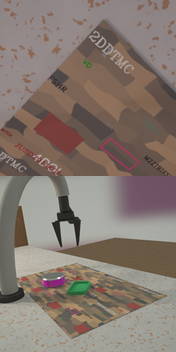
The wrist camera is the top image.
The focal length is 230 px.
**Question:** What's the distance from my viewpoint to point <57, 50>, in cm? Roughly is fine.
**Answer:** 21 centimeters.

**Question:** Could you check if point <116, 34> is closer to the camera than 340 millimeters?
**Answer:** Yes.

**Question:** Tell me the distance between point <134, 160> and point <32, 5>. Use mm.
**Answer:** 186 millimeters.

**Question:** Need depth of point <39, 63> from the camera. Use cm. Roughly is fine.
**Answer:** 21 centimeters.

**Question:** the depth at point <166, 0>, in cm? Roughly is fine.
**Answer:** 18 centimeters.

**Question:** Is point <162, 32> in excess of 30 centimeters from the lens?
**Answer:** No.

